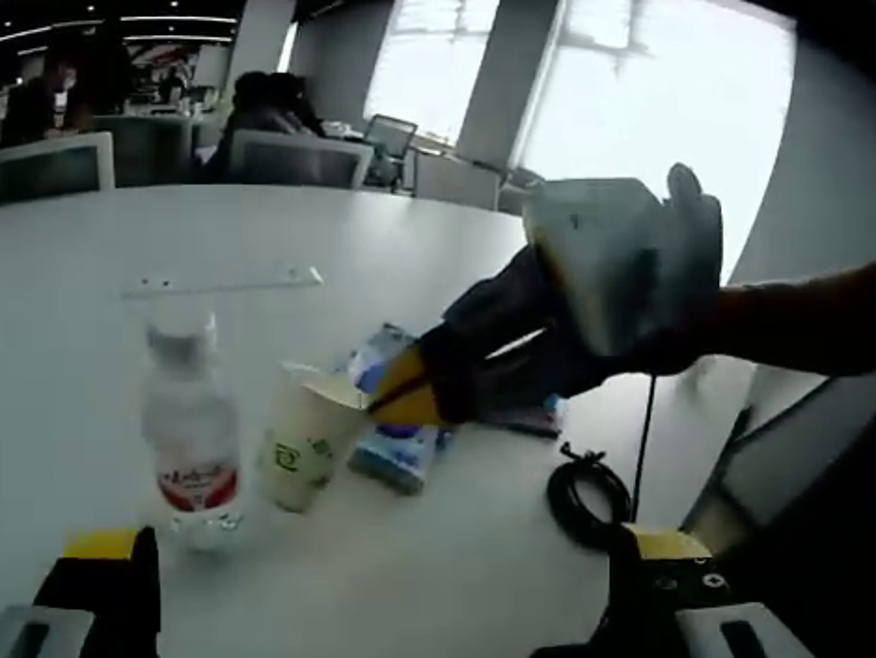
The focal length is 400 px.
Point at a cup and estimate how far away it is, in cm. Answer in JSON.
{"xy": [319, 420], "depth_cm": 22.2}
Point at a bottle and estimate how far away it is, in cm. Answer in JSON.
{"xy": [191, 416], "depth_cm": 16.5}
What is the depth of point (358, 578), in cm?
25.4
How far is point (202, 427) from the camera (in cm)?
17.2
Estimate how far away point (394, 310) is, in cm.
56.2
